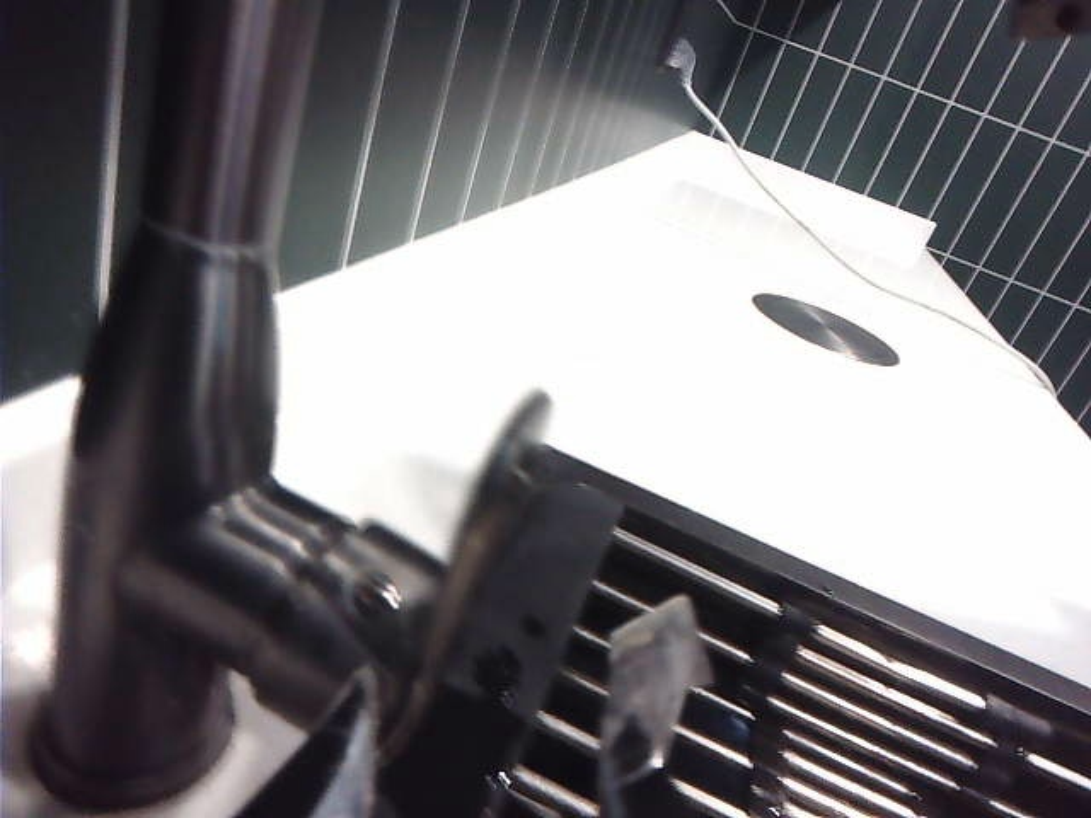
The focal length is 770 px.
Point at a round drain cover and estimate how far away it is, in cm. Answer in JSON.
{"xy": [815, 324], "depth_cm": 84.5}
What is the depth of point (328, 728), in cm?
8.5
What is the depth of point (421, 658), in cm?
14.7
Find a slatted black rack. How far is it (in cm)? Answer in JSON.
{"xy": [849, 706], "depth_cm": 37.0}
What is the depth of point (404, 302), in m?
0.450
